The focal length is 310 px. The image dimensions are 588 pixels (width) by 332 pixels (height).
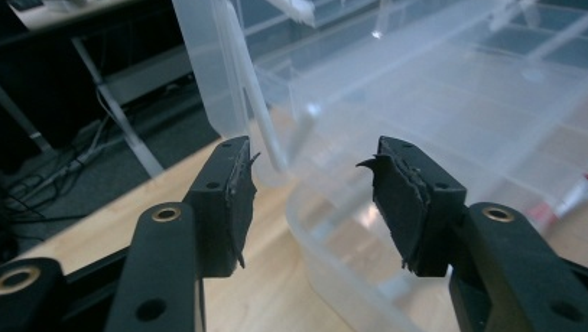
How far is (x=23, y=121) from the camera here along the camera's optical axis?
5.256ft

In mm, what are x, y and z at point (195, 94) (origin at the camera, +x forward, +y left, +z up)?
(2000, 629, 458)

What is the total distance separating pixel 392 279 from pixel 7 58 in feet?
3.428

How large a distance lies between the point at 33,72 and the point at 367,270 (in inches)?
75.46

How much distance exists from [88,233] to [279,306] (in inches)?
10.35

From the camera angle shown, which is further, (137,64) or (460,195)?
(137,64)

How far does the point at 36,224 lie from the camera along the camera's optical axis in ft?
4.383

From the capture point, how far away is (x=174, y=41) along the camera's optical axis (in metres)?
1.823

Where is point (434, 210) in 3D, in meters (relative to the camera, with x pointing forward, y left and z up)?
(0.078, -0.035, -0.011)

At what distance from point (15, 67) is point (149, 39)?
0.624m

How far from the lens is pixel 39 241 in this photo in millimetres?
1265

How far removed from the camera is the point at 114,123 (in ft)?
5.855

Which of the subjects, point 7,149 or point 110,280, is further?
point 7,149

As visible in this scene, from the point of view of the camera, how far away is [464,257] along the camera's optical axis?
0.074 meters

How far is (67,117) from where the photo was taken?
5.650ft

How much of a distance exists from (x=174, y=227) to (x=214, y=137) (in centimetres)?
162.9

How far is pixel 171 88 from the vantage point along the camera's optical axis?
204.3cm

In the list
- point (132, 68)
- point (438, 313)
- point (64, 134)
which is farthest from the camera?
point (64, 134)

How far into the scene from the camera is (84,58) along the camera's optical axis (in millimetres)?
1286

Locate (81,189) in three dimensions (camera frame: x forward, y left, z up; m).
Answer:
(1.467, 1.006, -0.113)

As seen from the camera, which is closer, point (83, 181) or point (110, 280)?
point (110, 280)

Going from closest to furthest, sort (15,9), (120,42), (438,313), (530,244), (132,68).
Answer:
(530,244) → (438,313) → (15,9) → (132,68) → (120,42)
